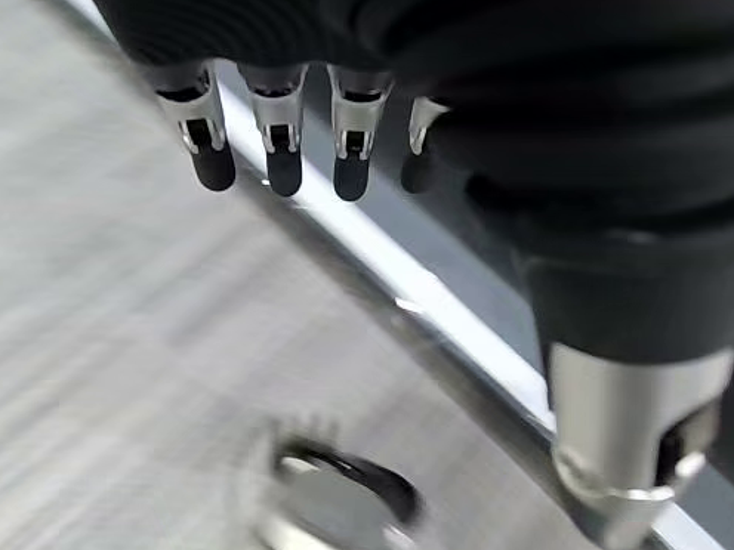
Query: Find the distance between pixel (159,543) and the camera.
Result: About 20.1 inches
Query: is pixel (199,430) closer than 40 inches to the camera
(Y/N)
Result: Y
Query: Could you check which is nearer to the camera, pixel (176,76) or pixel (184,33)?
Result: Pixel (184,33)
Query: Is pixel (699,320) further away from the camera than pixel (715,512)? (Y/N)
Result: N
